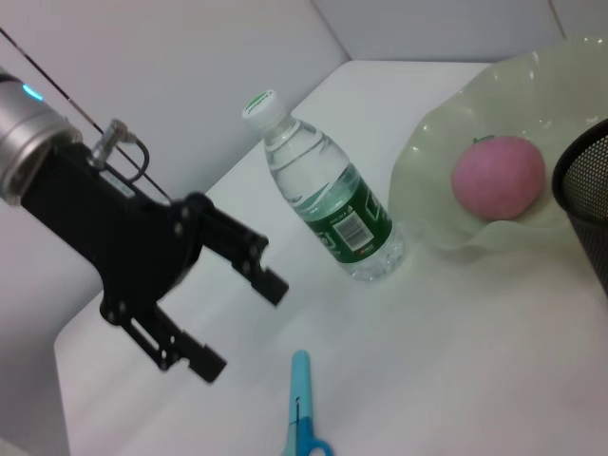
Question: In this picture, how far from the camera is the bottle at 330,202? (Unit: centimeters) Format: JSON
Answer: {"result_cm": 44.0}

Question: How far is the spot at pixel 413,60 from the bottle at 330,202? (Unit: centimeters) Format: JSON
Answer: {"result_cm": 38.9}

Question: Distance of the spot at pixel 460,331 relative to the spot at pixel 189,103? (Unit: centimeters) Format: JSON
Answer: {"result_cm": 57.9}

Question: Estimate the camera's range to the spot at pixel 323,65. (Unit: centimeters) Format: JSON
Answer: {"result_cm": 88.5}

Question: How far would I have to move to get from the spot at pixel 42,345 to the spot at pixel 286,165 in a straight line? (Unit: centimeters) Format: JSON
Answer: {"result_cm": 56.9}

Question: What's the depth to the spot at pixel 286,165? (Unit: centimeters) Format: JSON
Answer: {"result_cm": 43.5}

